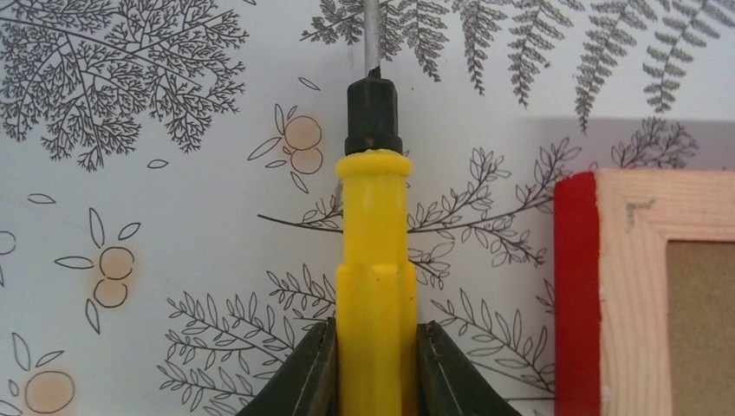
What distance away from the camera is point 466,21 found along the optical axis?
0.106m

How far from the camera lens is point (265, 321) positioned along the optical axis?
9.9cm

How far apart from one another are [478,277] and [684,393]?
2.02 inches

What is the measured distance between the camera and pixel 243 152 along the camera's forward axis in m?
0.103

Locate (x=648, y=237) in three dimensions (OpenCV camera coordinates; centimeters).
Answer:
(6.1, 0.7, 8.1)

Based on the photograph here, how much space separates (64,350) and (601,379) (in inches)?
5.19

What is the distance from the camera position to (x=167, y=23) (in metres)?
0.106

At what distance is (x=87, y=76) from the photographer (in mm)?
105

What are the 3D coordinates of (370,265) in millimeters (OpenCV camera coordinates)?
(0, 13, 86)

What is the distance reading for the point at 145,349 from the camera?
0.098 meters

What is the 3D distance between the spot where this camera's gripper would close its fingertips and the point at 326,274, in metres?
0.022

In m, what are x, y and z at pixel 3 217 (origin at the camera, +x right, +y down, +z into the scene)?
(-0.100, 0.003, 0.101)

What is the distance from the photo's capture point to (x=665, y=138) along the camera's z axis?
0.339 ft

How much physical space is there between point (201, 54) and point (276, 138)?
33 millimetres

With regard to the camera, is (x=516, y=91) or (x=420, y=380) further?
(x=516, y=91)

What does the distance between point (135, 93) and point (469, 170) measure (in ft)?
0.313

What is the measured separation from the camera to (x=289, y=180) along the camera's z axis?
0.102m

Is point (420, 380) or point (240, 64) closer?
point (420, 380)

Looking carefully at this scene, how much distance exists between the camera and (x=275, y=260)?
3.95 inches

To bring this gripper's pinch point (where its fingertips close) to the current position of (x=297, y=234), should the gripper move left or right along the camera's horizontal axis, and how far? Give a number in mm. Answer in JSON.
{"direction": "left", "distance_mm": 21}

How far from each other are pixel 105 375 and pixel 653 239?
0.453 ft

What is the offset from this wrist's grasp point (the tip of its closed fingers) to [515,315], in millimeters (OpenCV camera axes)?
(37, -5, 4)

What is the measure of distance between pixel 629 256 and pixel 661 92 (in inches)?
2.18

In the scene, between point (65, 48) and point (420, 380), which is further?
point (65, 48)
